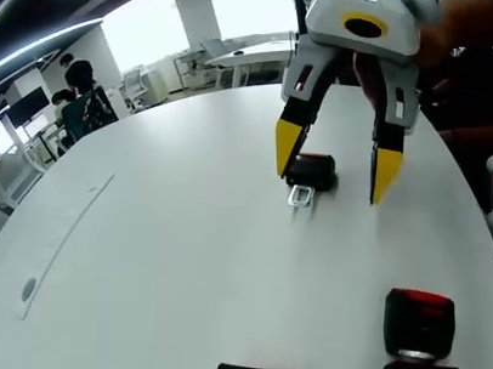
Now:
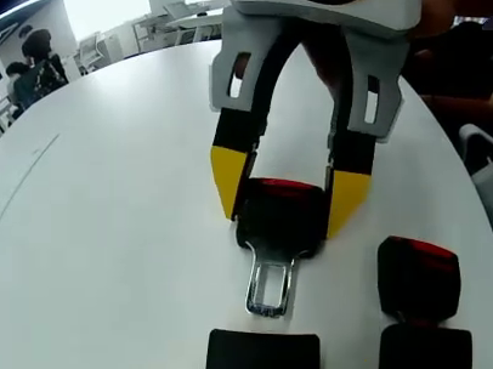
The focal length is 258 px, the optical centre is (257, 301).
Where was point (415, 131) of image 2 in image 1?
[435, 178]
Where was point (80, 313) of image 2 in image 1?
[138, 339]
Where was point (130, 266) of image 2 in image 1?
[182, 305]
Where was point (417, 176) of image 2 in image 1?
[431, 226]
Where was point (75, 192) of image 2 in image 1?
[133, 234]
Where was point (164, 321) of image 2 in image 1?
[208, 351]
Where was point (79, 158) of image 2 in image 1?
[135, 202]
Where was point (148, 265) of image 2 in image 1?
[197, 306]
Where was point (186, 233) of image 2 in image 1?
[229, 282]
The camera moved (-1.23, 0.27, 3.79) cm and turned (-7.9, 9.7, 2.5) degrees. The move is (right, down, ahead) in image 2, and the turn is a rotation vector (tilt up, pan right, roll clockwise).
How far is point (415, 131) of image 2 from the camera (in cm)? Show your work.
Match in image 1: (435, 178)
Lens distortion: too large to triangulate
Depth ≈ 21.1 cm
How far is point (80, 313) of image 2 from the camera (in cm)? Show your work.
Match in image 1: (138, 339)
Lens distortion: too large to triangulate
Depth ≈ 14.9 cm
